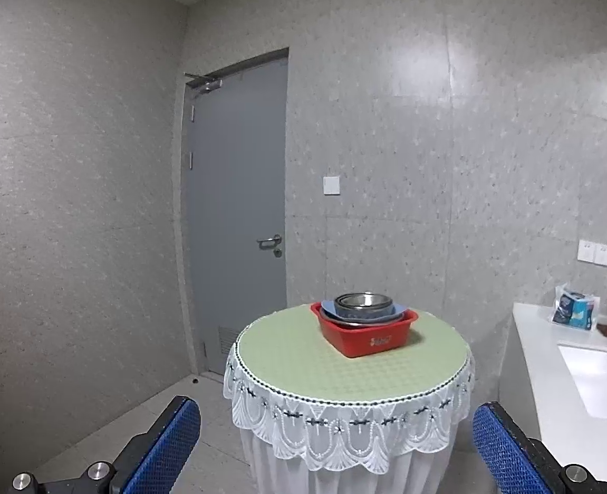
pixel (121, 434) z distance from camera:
1.68 metres
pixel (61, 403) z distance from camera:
1.52 metres
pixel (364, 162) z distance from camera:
1.55 metres
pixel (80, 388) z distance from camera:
1.68 metres
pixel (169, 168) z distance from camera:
2.33 metres
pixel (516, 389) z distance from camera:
0.81 metres
